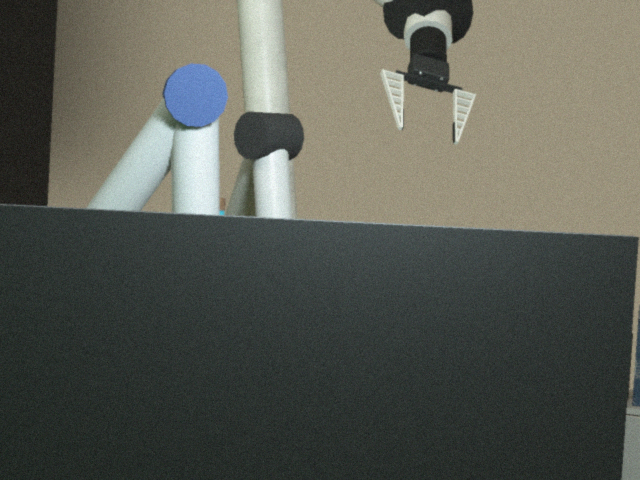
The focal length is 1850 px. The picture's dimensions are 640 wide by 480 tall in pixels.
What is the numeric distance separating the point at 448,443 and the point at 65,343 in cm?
41.9

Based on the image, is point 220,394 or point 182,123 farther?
point 182,123

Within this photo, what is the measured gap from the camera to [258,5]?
298.9 cm

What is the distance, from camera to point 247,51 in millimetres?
2992

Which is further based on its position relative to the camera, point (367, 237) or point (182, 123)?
point (182, 123)

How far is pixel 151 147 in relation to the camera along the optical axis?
2515mm

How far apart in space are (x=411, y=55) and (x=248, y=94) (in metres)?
0.30

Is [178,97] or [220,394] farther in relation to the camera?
[178,97]

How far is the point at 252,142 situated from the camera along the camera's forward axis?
2653 mm

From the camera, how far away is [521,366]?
197.7 centimetres

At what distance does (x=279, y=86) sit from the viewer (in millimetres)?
2987

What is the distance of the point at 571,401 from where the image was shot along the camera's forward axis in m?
1.99

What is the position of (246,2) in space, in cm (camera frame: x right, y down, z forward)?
(-11.9, -38.4, 299.6)

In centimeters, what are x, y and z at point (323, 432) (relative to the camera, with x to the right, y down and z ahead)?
(0.4, 20.3, 194.9)

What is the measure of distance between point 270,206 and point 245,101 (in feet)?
1.28

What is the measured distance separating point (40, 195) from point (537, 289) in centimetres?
601.4

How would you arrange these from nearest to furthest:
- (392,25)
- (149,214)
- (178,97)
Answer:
(149,214), (178,97), (392,25)

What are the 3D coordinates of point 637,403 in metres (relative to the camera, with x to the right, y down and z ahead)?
(0.598, 0.308, 3.488)

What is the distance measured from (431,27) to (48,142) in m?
5.14

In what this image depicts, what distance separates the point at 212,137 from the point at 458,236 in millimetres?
636

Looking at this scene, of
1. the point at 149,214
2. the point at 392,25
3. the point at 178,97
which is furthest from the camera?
the point at 392,25

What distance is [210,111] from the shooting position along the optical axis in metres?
2.48

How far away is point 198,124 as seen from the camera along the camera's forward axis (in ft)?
8.13
